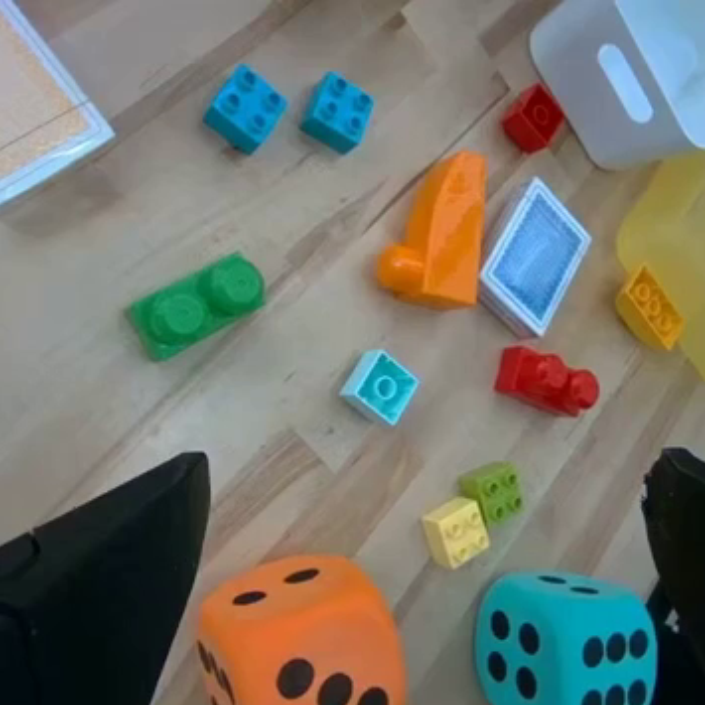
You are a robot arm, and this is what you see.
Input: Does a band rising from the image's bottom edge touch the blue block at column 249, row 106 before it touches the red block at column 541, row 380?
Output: no
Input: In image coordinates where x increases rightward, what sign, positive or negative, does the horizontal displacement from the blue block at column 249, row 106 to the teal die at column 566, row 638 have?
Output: positive
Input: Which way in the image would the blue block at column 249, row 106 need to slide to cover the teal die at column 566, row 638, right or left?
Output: right
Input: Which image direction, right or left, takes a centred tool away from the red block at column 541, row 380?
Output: left
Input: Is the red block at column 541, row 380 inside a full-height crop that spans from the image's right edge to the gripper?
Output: yes
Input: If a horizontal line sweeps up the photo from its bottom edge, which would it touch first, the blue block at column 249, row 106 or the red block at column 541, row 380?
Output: the red block
